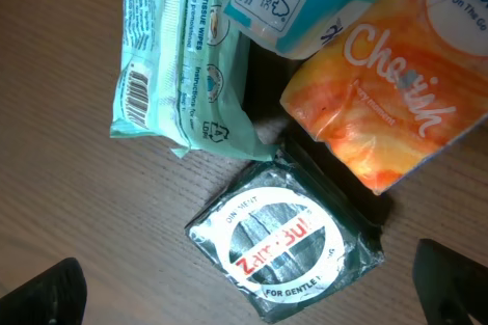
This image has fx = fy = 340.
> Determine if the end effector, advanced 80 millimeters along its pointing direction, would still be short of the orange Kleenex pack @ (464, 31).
no
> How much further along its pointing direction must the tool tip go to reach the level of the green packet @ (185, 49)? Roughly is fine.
about 47 millimeters
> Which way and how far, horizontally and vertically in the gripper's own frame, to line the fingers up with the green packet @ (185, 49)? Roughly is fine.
left: 18 millimeters, up: 56 millimeters
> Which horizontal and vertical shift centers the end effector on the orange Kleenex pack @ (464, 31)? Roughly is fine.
right: 65 millimeters, up: 64 millimeters
